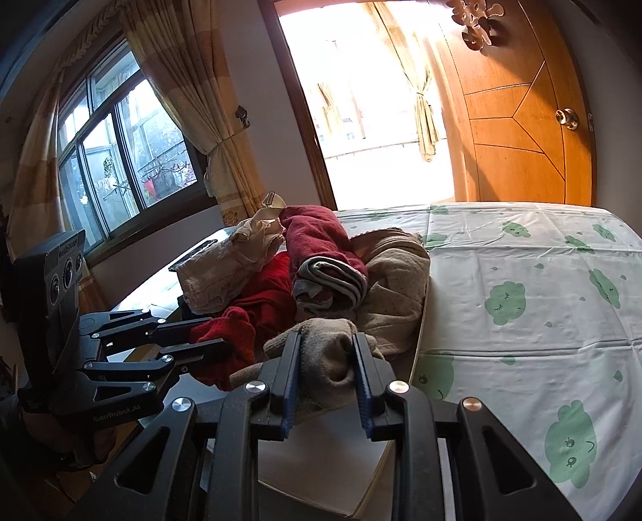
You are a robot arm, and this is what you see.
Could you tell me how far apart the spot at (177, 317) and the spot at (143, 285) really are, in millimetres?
Approx. 410 millimetres
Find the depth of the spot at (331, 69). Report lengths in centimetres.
Approx. 199.6 centimetres
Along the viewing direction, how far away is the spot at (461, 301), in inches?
Approx. 8.5 inches
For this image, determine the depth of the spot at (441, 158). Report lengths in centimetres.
Approx. 239.2 centimetres
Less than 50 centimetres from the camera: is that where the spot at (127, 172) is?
Nope
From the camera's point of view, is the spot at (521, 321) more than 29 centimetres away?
Nope
